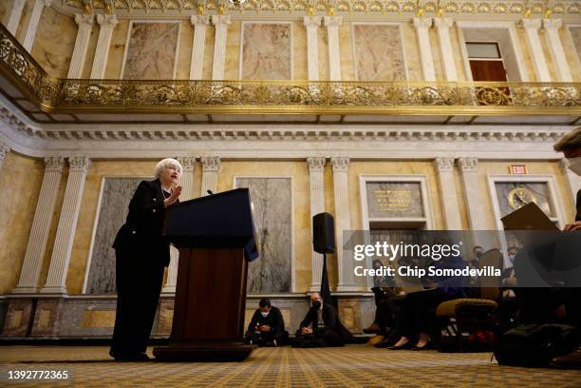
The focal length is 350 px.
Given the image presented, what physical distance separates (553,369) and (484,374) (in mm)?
411

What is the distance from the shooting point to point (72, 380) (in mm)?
1595

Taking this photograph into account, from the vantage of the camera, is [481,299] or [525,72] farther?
[525,72]

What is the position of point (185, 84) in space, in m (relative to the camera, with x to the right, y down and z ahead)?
(-2.93, -3.06, 9.84)

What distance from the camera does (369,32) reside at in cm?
1137

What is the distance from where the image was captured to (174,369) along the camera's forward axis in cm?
203

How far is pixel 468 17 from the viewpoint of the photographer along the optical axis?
11648 mm

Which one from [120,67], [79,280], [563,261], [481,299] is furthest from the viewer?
[120,67]

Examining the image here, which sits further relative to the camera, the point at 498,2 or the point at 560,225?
the point at 498,2

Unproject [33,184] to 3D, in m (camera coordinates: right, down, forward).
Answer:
(-6.67, -0.23, 9.16)

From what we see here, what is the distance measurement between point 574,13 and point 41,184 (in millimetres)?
16924

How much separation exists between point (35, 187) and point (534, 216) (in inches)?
421

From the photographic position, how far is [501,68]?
1171 cm

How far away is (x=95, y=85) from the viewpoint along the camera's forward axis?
9547 millimetres

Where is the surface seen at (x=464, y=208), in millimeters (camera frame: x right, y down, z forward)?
(4595, 388, 9297)

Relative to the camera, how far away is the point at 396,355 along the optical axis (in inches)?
139

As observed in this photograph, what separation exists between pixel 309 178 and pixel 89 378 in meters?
8.05

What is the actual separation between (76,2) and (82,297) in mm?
9052

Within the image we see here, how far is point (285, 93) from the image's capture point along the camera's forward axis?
9805 millimetres

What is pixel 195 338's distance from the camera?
2568 millimetres

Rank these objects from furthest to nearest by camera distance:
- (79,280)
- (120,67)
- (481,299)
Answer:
(120,67), (79,280), (481,299)

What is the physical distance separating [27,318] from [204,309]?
770 centimetres

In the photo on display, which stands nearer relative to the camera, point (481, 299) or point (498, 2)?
point (481, 299)
